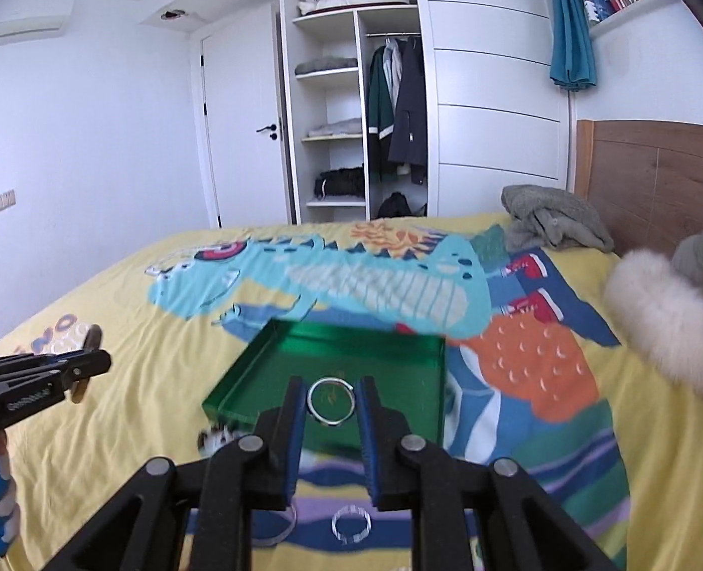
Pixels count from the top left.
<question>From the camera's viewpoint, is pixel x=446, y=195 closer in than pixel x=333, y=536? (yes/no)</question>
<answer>No.</answer>
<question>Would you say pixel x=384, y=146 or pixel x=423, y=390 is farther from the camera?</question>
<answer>Probably pixel x=384, y=146.</answer>
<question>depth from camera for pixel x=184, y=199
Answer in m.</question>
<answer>The camera is 2.21 metres from pixel x=184, y=199.</answer>
